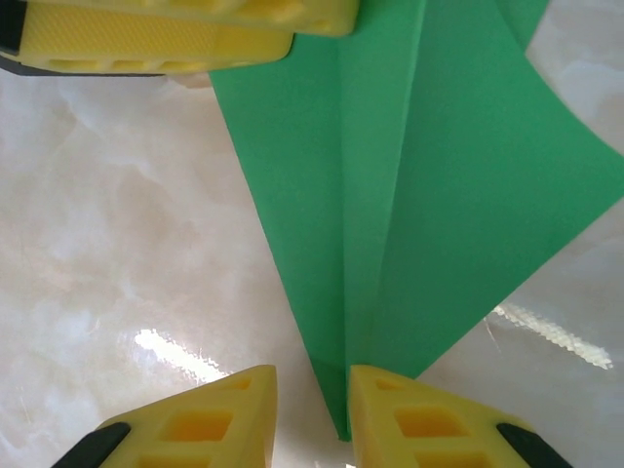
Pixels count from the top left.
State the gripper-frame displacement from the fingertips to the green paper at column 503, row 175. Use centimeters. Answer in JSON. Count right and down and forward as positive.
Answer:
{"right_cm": 4.6, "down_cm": -4.6, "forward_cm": 2.2}
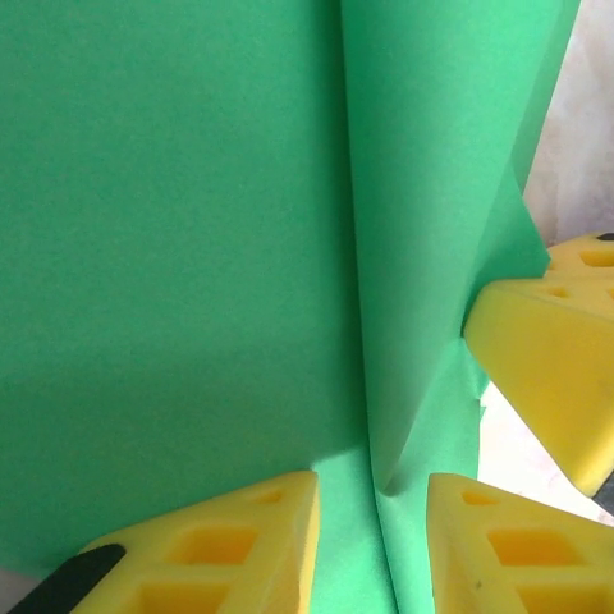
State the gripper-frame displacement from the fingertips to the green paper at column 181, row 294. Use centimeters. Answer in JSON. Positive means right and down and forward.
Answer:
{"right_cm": -2.4, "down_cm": -4.6, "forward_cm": -1.2}
